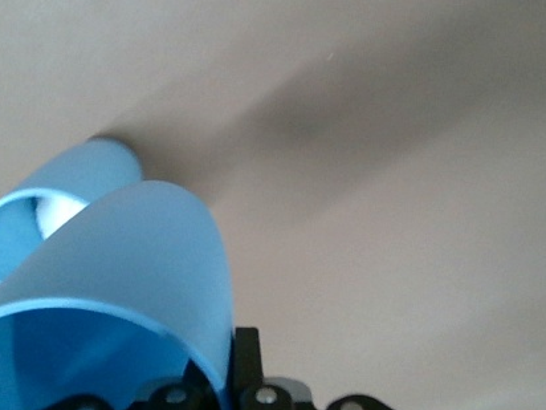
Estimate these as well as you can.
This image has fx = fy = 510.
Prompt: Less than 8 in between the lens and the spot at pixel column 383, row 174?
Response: no

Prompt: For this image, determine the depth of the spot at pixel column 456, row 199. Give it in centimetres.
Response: 38.2 cm

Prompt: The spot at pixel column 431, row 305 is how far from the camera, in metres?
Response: 0.430 m

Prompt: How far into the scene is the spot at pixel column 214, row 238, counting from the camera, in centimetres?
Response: 18.7 cm

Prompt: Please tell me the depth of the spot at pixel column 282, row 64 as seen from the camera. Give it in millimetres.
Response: 332 mm

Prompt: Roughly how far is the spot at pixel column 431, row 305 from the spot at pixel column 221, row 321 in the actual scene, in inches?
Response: 12.7 in

